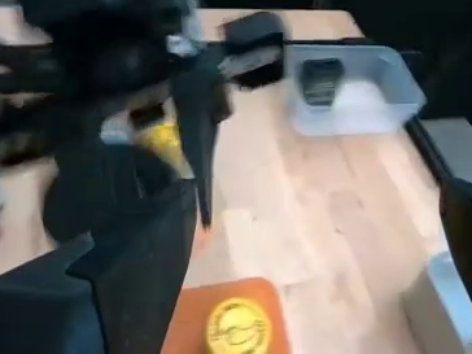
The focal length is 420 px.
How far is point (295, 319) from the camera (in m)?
0.421
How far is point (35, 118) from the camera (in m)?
0.209
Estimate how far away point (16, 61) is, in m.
0.508
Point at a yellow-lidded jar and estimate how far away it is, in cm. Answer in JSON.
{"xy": [239, 327], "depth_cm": 30.3}
